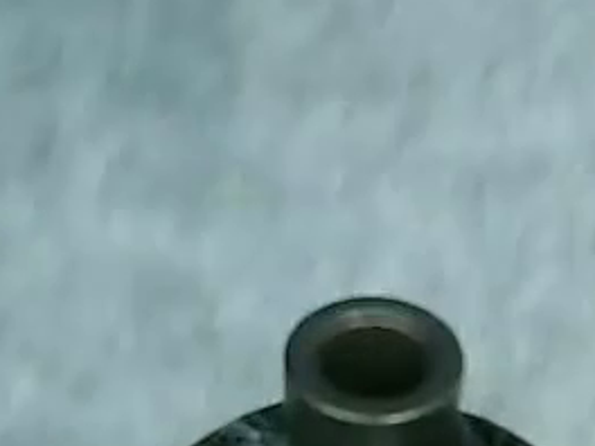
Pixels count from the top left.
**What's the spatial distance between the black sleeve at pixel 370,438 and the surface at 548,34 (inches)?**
~3.1 inches

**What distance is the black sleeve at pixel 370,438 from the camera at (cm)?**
~9.6 centimetres

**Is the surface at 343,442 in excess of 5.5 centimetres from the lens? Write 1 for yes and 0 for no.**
1

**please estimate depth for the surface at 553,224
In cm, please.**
~16.8 centimetres

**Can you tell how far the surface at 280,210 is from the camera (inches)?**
~6.7 inches

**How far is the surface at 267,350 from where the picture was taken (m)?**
~0.188 metres

